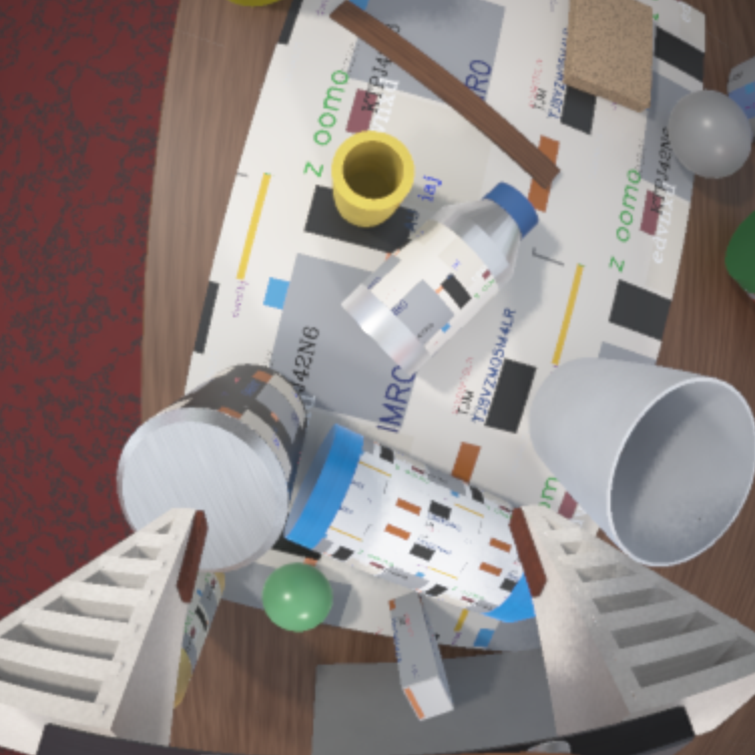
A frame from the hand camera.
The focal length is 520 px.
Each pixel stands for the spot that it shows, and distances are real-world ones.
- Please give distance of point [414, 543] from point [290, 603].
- ~3.4 inches
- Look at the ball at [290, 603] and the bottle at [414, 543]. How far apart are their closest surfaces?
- ~0.9 inches
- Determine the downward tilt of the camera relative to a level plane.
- ~80 deg
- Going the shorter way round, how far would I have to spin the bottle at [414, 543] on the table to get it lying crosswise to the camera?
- ~26 deg
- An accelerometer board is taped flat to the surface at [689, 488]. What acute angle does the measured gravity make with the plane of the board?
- ~2 deg
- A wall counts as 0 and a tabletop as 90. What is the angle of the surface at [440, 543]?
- ~75 deg
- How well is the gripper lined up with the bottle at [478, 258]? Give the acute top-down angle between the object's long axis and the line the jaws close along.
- ~44 deg
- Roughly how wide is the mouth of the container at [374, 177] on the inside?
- ~1.1 inches
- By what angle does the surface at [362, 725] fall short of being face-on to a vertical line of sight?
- ~90 deg
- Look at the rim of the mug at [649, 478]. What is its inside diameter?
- ~3.3 inches
